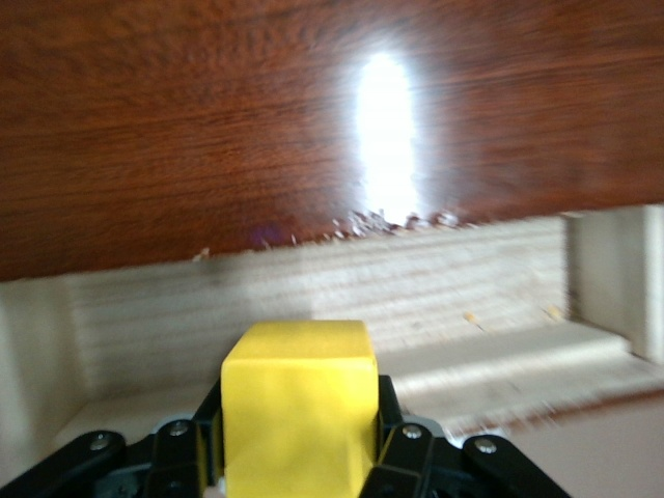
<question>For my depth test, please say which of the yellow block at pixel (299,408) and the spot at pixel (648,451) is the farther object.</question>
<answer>spot at pixel (648,451)</answer>
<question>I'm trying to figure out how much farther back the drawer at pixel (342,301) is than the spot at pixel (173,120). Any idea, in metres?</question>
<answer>0.098</answer>
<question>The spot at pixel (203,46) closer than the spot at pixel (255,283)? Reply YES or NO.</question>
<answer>YES</answer>
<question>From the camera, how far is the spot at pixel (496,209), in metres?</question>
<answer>0.159</answer>
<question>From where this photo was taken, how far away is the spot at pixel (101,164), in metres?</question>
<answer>0.136</answer>
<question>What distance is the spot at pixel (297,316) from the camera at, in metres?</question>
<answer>0.233</answer>
